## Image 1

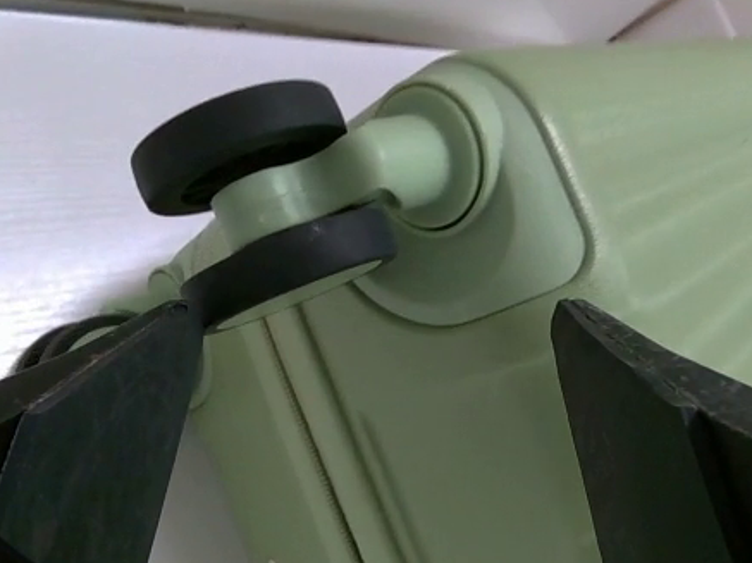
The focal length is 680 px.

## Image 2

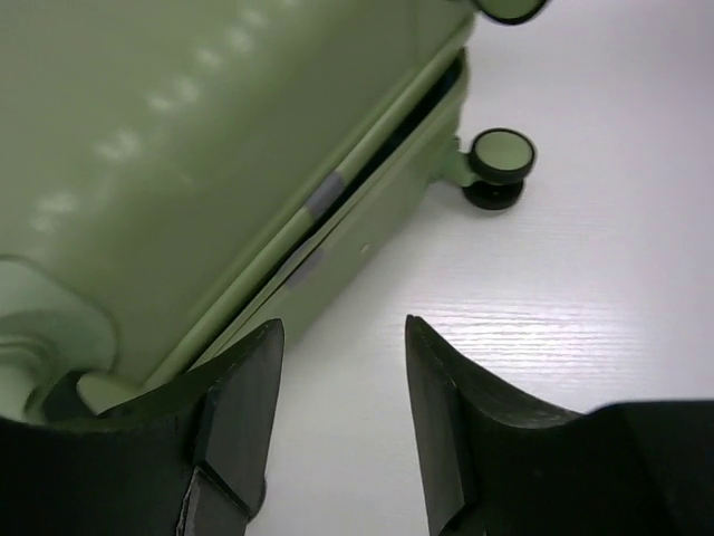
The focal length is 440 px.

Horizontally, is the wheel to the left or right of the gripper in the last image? Right.
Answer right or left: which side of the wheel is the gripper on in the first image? Right.
